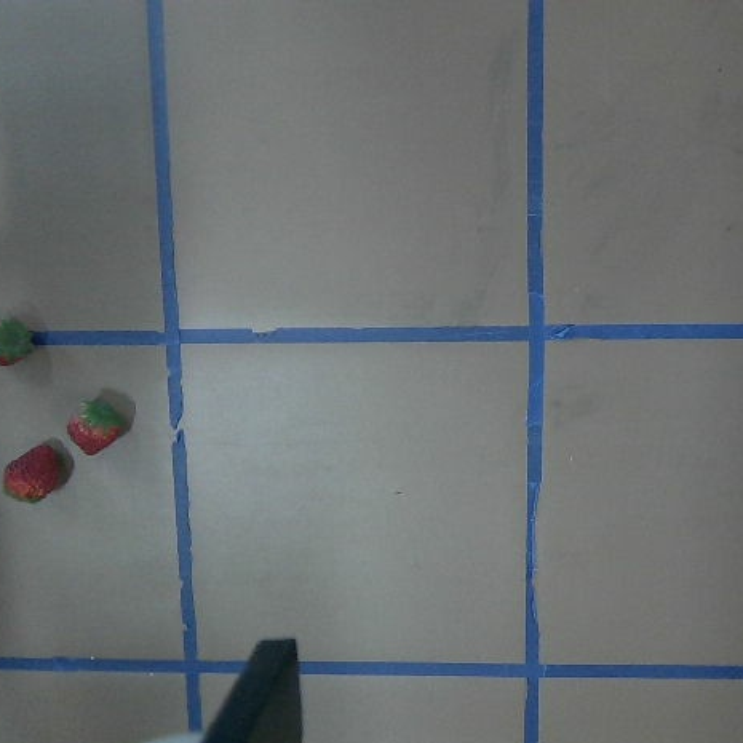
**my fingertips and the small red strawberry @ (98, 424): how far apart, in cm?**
40.8

